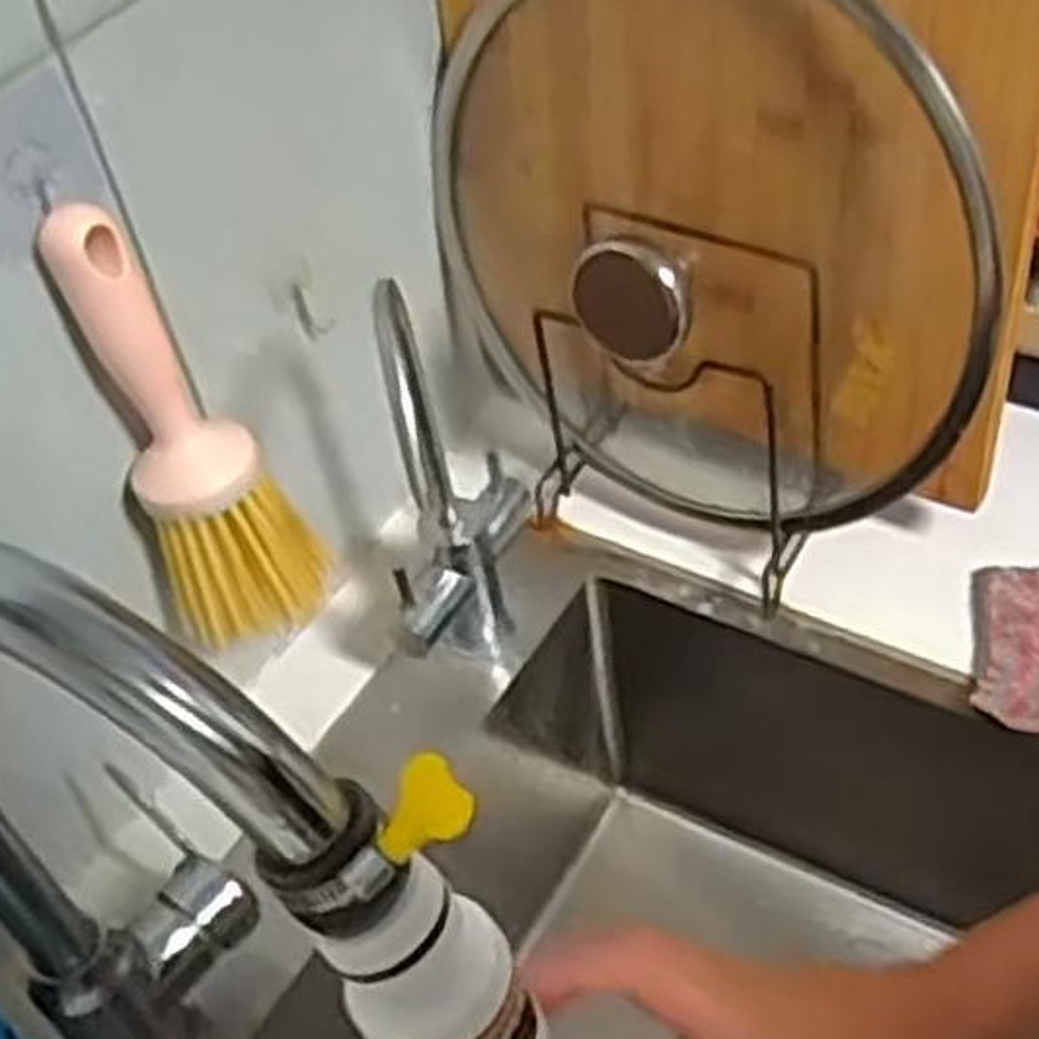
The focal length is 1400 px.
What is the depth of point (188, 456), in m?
0.548
